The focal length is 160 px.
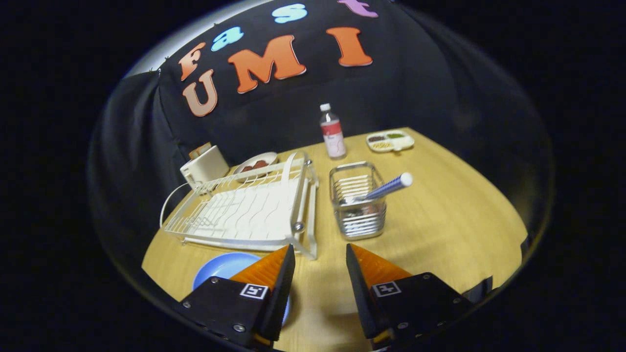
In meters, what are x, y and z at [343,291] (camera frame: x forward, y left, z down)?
(0.168, -0.035, 0.171)

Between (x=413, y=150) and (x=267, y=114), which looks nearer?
(x=413, y=150)

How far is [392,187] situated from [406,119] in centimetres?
70.7

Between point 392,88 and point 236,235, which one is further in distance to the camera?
point 392,88

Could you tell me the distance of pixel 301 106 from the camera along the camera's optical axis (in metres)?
0.642

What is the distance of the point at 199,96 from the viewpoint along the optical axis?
57.9cm

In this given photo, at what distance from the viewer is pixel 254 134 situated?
0.741 m

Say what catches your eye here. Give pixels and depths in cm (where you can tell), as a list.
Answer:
- basket (357, 205): 17.9 cm
- white toaster (204, 167): 52.9 cm
- clear bottle (332, 132)
- dish rack (249, 208): 38.9 cm
- plate (222, 268): 21.6 cm
- wooden table (440, 220): 21.4 cm

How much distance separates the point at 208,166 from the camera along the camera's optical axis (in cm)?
55.6

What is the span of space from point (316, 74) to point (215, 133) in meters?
0.645

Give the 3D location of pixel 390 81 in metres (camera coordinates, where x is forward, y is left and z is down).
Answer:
(0.524, -0.325, -0.516)

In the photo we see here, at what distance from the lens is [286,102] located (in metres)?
0.630

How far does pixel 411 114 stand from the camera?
610 millimetres

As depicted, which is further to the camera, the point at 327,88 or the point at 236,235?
the point at 327,88

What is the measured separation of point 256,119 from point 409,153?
2.249 ft

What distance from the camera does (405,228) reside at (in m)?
0.231

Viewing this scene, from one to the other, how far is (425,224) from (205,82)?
1097 mm

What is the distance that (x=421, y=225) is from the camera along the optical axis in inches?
8.76
